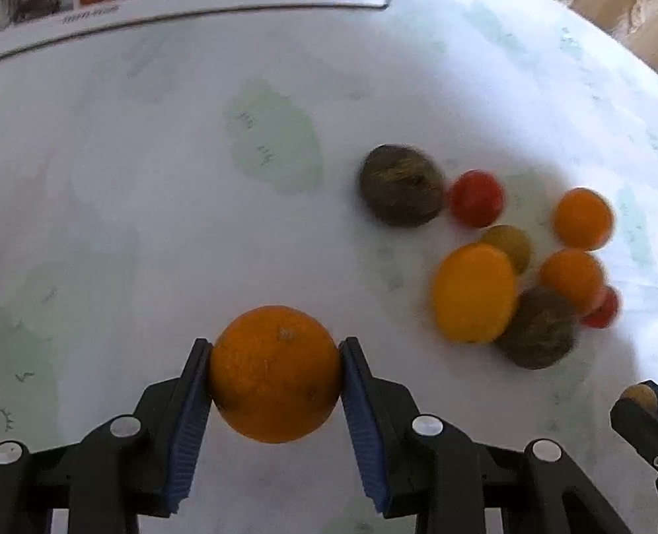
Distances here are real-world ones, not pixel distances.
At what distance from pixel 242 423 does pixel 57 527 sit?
0.359 ft

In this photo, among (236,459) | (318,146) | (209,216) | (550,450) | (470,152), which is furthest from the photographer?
(470,152)

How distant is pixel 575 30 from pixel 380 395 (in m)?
0.449

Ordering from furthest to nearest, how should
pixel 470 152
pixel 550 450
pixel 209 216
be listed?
pixel 470 152
pixel 209 216
pixel 550 450

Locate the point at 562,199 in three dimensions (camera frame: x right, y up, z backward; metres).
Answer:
(0.141, 0.038, -0.212)

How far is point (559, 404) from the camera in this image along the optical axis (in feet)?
0.608

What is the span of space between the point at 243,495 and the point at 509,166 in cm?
22.5

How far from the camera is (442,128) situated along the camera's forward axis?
22.3 cm

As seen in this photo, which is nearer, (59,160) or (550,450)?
(550,450)

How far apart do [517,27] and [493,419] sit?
0.329 m

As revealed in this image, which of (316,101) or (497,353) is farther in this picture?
(316,101)

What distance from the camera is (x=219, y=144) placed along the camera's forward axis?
183 millimetres

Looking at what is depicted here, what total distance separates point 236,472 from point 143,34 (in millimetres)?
238

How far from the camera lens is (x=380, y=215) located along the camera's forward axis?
0.597 feet

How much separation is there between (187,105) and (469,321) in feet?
0.548

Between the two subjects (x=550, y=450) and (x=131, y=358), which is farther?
(x=131, y=358)

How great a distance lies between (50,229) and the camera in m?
0.148

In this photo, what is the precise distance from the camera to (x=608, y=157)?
269 millimetres

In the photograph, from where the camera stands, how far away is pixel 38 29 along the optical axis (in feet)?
0.545

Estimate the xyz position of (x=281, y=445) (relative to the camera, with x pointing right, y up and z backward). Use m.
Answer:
(-0.017, -0.070, -0.147)

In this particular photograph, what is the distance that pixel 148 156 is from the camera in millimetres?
171

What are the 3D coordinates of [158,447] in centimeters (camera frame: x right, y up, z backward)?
(-3.2, -3.6, -6.8)

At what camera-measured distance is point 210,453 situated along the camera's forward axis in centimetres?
13.9
